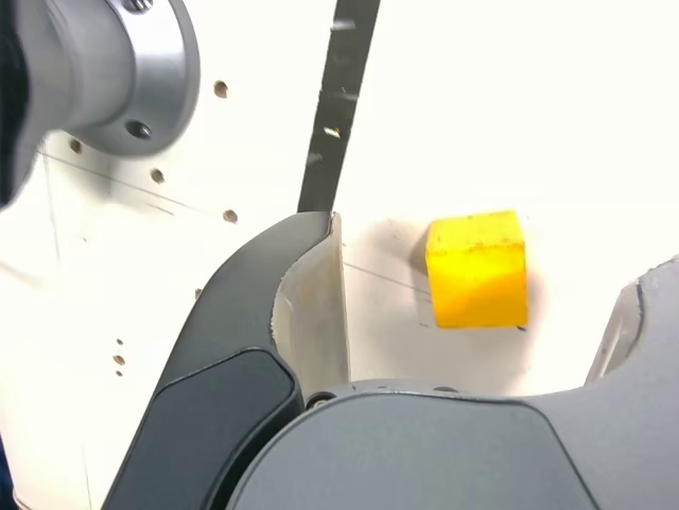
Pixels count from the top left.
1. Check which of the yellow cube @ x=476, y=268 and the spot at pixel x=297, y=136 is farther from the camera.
spot at pixel x=297, y=136
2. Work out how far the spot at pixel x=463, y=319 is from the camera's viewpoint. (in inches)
7.3
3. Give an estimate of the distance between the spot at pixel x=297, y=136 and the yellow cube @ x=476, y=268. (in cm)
11.0
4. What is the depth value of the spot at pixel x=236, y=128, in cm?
22.0
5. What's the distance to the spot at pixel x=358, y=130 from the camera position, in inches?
8.0
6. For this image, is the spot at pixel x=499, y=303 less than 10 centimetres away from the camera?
no
